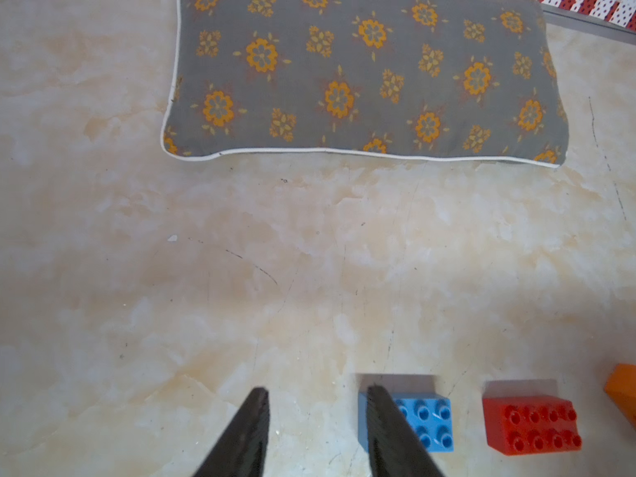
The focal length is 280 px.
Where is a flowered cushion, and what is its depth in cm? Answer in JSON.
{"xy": [393, 78], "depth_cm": 21.9}
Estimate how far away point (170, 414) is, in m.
0.19
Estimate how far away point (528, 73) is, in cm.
24.1
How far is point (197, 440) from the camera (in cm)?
18.7
